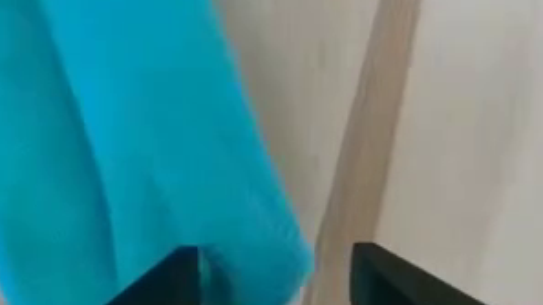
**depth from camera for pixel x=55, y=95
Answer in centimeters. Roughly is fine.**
Seen from the camera, pixel x=55, y=95 lies at a depth of 14 centimeters.

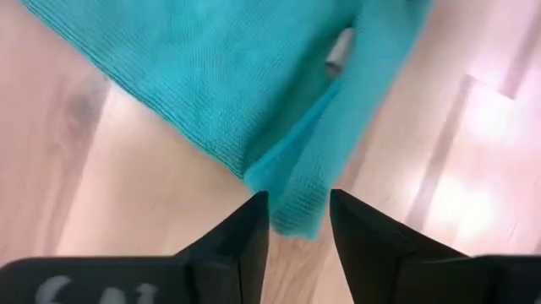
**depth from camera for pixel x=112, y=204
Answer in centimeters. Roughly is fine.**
Seen from the camera, pixel x=112, y=204 lies at a depth of 13 centimeters.

